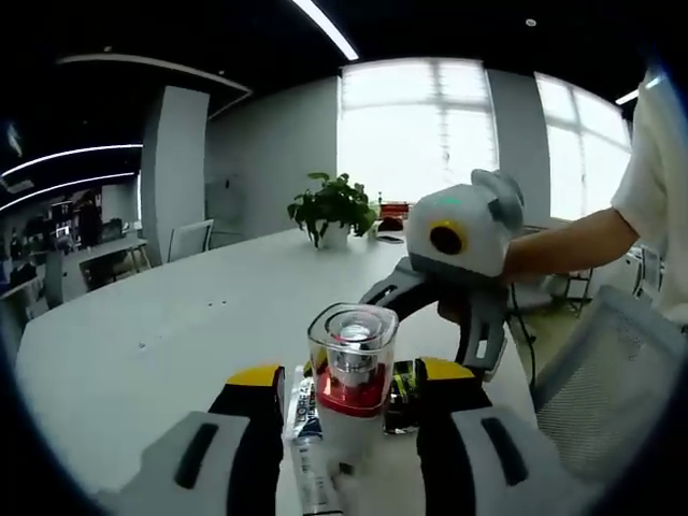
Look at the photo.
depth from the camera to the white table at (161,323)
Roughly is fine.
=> I'd say 13 in.
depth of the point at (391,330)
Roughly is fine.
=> I'd say 4 in.
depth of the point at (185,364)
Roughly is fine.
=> I'd say 10 in.
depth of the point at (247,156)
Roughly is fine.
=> I'd say 107 in.
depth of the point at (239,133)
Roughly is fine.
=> I'd say 107 in.
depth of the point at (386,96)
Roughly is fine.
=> I'd say 81 in.
